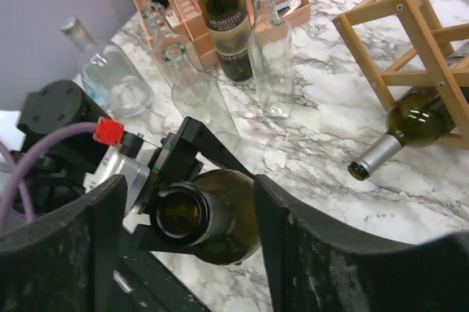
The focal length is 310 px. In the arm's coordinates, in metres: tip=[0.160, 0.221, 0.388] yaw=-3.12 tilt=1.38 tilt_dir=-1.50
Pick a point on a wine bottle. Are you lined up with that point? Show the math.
Wine bottle: pixel (203, 211)
Going straight down, the gripper lands at: (191, 181)
Error right in the picture ≈ 0.005 m
Error up in the picture ≈ -0.014 m
Picture right, in the arm's axes = (cos(yaw), sin(yaw)) = (cos(-3.12), sin(-3.12)) = (-1.000, -0.022)
Picture up, in the arm's axes = (-sin(yaw), cos(yaw)) = (0.022, -1.000)
Move = error right × picture right + error up × picture up = 0.005 × (-1.000, -0.022) + (-0.014) × (0.022, -1.000) = (-0.005, 0.014) m
Target = tip + move = (0.160, 0.221) + (-0.005, 0.014) = (0.155, 0.235) m
Distance to move = √((-0.005)² + 0.014²) = 0.015 m
Lined up (within 0.02 m)? 0.015 < 0.02, so yes
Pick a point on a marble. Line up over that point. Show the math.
Marble: pixel (425, 199)
Going straight down, the gripper lands at: (191, 181)
Error right in the picture ≈ 0.233 m
Error up in the picture ≈ 0.087 m (measured in the arm's xy plane; from this camera angle, the point appears below the landing spot)
Picture right, in the arm's axes = (cos(yaw), sin(yaw)) = (cos(-3.12), sin(-3.12)) = (-1.000, -0.022)
Picture up, in the arm's axes = (-sin(yaw), cos(yaw)) = (0.022, -1.000)
Move = error right × picture right + error up × picture up = 0.233 × (-1.000, -0.022) + 0.087 × (0.022, -1.000) = (-0.231, -0.092) m
Target = tip + move = (0.160, 0.221) + (-0.231, -0.092) = (-0.071, 0.129) m
Distance to move = √((-0.231)² + (-0.092)²) = 0.249 m
Already lined up (within 0.02 m)? 0.249 ≥ 0.02, so no
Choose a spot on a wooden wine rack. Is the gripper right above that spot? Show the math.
Wooden wine rack: pixel (406, 5)
Going straight down, the gripper lands at: (191, 181)
Error right in the picture ≈ 0.191 m
Error up in the picture ≈ 0.226 m
Picture right, in the arm's axes = (cos(yaw), sin(yaw)) = (cos(-3.12), sin(-3.12)) = (-1.000, -0.022)
Picture up, in the arm's axes = (-sin(yaw), cos(yaw)) = (0.022, -1.000)
Move = error right × picture right + error up × picture up = 0.191 × (-1.000, -0.022) + 0.226 × (0.022, -1.000) = (-0.186, -0.230) m
Target = tip + move = (0.160, 0.221) + (-0.186, -0.230) = (-0.026, -0.009) m
Distance to move = √((-0.186)² + (-0.230)²) = 0.296 m
Lined up (within 0.02 m)? 0.296 ≥ 0.02, so no
